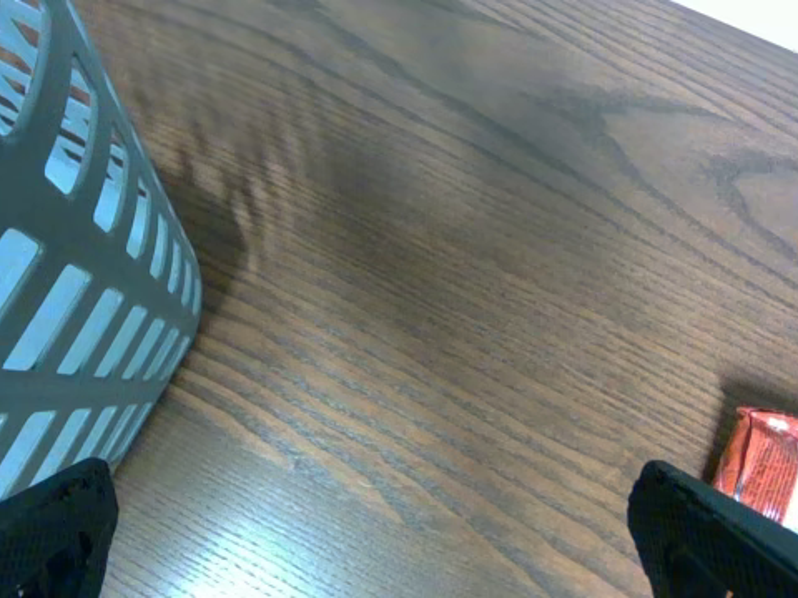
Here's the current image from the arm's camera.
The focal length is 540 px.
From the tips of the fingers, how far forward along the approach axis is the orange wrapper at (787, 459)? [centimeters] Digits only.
11.7
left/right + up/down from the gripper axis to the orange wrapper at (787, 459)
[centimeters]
19.1 right; 10.0 down
